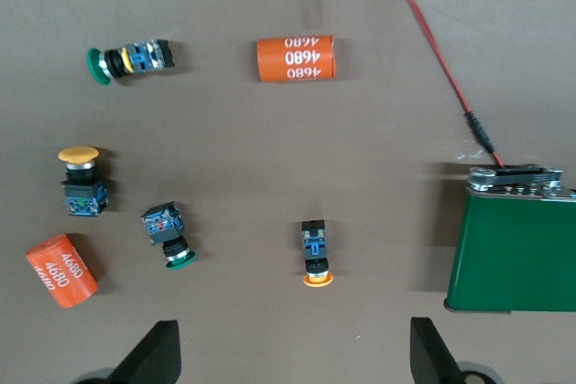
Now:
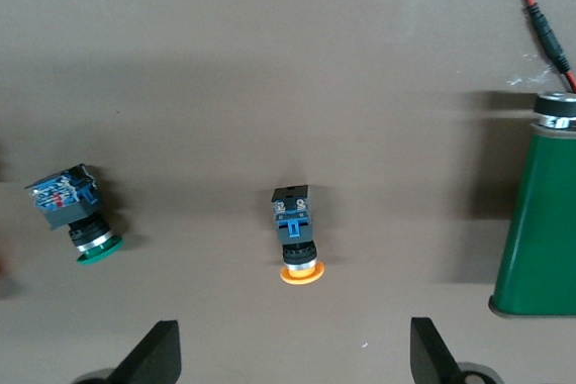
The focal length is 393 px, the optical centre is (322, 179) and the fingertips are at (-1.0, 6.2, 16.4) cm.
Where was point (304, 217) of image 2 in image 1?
[322, 241]
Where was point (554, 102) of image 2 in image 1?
[478, 176]
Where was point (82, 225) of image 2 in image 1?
[172, 243]
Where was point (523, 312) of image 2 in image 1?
[466, 309]
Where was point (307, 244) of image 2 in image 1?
[323, 259]
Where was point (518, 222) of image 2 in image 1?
[460, 251]
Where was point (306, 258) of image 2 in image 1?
[322, 269]
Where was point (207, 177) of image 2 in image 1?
[257, 212]
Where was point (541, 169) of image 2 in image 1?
[472, 215]
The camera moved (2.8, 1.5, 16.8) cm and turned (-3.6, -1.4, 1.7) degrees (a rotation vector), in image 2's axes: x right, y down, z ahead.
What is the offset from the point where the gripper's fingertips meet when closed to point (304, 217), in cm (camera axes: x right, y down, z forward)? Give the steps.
Same point in image 1: (322, 241)
Lens distortion: small
Corrected for the turn = (322, 241) rotated by (3.6, 1.4, -1.7) degrees = (333, 216)
Parallax in x = 333 - 304 = 29 px
Pixels from centre = 333 - 322 = 11 px
Depth = (focal length × move right - pixels from centre × move ahead) / parallax = (393 × 2.8 - 11 × 16.8) / 29 = (1100.4 - 184.8) / 29 = 915.6 / 29 = 31.6 cm
Right of the camera = (x - centre x) × depth / focal length = (304 - 322) × 31.6 / 393 = -1.4 cm
Down from the camera = (y - centre y) × depth / focal length = (217 - 179) × 31.6 / 393 = 3.1 cm
From the fingertips = (right, down, depth) - fingertips = (-1.4, 3.1, 31.6) - (-1.0, 6.2, 16.4) = (-0.4, -3.1, 15.2) cm
If I closed now, would that point be between the fingertips? no
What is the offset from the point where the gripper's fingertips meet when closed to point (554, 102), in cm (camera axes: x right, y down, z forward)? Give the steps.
Same point in image 1: (478, 176)
Lens distortion: small
Corrected for the turn = (478, 176) rotated by (3.6, 1.4, -1.7) degrees = (489, 146)
Parallax in x = 489 - 554 = -65 px
Pixels from centre = 489 - 322 = 167 px
Depth = (focal length × move right - pixels from centre × move ahead) / parallax = (393 × 2.8 - 167 × 16.8) / (-65) = (1100.4 - 2805.6) / (-65) = -1705.2 / (-65) = 26.2 cm
Right of the camera ≈ 15.6 cm
Down from the camera ≈ -5.2 cm
From the fingertips = (right, down, depth) - fingertips = (15.6, -5.2, 26.2) - (-1.0, 6.2, 16.4) = (16.6, -11.4, 9.8) cm
If I closed now, would that point be between the fingertips? no
